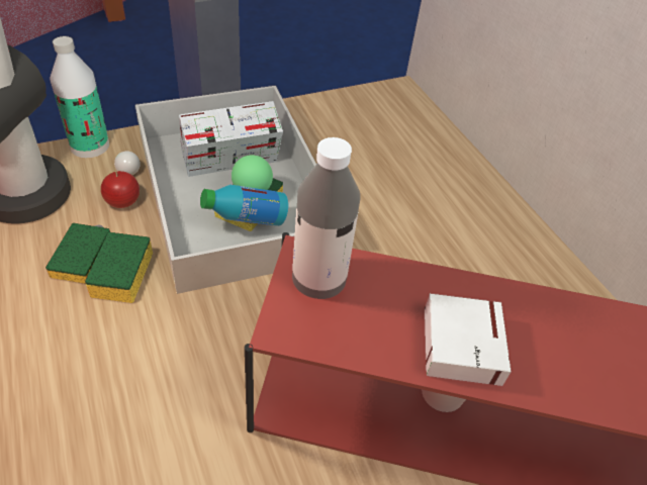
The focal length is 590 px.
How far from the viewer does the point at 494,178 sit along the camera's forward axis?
3.590 feet

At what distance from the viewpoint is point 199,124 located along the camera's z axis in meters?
0.965

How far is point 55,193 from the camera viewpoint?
36.70 inches

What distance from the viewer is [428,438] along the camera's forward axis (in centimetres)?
73.5

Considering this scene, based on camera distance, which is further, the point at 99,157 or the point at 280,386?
the point at 99,157

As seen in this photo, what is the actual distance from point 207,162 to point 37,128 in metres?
1.945

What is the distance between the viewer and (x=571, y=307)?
66.2cm

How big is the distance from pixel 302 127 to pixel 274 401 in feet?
1.928

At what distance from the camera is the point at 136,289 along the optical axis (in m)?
0.848

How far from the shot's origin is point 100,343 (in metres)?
0.792

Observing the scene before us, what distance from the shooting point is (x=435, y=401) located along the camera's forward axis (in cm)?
74.8

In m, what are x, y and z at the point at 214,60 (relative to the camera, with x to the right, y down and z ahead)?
(-0.395, -0.663, 2.139)

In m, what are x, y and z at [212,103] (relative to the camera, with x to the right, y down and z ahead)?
(-0.205, -0.257, 1.088)

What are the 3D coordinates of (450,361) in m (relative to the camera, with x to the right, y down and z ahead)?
(0.120, 0.112, 0.569)

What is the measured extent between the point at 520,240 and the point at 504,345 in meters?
0.440

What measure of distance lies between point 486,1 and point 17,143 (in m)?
0.794

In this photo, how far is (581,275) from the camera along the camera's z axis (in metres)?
0.949

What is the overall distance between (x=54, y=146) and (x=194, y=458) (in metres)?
0.660

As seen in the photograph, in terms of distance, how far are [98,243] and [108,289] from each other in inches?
3.82
